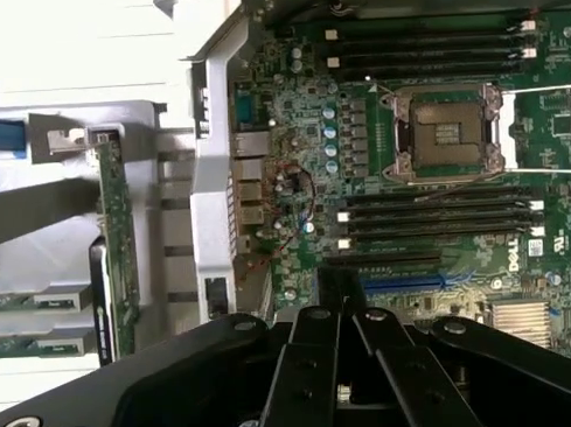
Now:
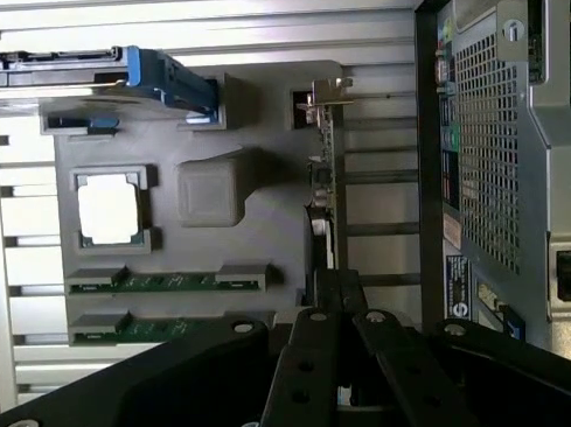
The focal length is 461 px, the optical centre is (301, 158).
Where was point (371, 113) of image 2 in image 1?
[186, 145]
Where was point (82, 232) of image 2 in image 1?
out of view
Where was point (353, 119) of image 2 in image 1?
[167, 151]
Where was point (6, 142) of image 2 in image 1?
out of view
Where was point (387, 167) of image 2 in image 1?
hidden
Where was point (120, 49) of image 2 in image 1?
out of view
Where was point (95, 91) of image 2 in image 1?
out of view
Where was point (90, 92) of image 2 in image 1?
out of view
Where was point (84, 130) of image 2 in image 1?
out of view
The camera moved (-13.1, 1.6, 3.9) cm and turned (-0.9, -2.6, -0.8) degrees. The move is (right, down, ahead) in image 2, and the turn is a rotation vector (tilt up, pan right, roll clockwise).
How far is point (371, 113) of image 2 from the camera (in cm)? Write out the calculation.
In image 1: (186, 145)
Lens distortion: small
Without the rotation = (186, 145) rotated by (0.9, 2.6, 0.8) degrees = (208, 136)
Disparity in x = 208 - 371 = -163 px
Pixels from centre = 208 - 301 = -93 px
Depth = (focal length * move right - pixels from centre * move ahead) / disparity = (461 * (-13.1) - (-93) * 3.9) / (-163) = (-6039.1 - (-362.7)) / (-163) = -5676.4 / (-163) = 34.8 cm
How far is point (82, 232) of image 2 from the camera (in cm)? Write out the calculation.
In image 1: out of view, so can't triangulate
Depth: about 33.6 cm
